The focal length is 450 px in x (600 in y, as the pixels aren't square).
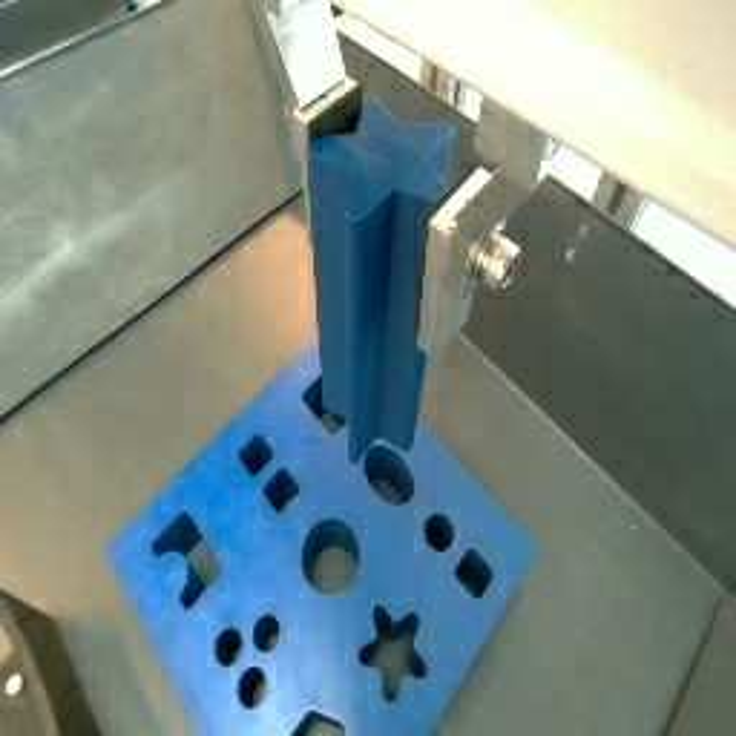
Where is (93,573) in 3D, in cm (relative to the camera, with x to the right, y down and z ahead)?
(-22.7, 13.2, 37.9)

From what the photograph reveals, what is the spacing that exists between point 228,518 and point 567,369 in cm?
31.3

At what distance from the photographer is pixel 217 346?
0.484 meters

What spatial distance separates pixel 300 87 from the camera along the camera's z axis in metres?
0.124

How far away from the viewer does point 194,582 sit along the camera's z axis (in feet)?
1.111

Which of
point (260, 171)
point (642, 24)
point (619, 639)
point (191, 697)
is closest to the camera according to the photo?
point (642, 24)

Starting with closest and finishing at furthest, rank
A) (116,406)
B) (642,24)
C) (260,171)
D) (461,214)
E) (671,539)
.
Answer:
(642,24) → (461,214) → (671,539) → (116,406) → (260,171)

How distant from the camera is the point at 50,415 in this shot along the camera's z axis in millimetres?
448

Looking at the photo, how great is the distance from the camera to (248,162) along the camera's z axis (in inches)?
21.81

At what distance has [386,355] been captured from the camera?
0.502 feet

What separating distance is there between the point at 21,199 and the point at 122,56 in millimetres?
150

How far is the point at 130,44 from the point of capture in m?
0.469

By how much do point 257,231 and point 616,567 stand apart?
1.539 feet

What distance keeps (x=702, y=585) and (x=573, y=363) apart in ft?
0.564

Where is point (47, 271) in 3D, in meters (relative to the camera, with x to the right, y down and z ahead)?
(-0.320, -0.074, 0.455)

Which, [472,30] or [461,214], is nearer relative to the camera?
[472,30]

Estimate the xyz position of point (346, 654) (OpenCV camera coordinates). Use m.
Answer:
(-0.009, 0.147, 0.306)

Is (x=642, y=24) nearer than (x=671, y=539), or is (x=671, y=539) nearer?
(x=642, y=24)

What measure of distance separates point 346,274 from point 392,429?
65mm

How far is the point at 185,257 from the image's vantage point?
0.522m

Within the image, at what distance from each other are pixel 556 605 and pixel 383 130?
0.346m

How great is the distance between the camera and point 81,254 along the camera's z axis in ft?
1.539
